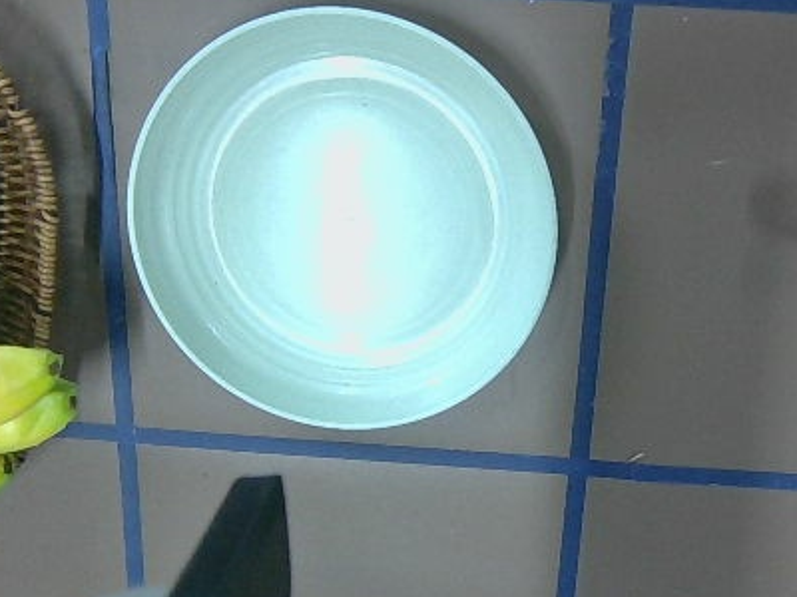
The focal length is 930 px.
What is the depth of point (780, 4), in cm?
40.9
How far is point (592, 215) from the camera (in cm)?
44.1
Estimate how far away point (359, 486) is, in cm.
49.1
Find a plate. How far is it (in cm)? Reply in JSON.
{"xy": [343, 209], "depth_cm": 43.8}
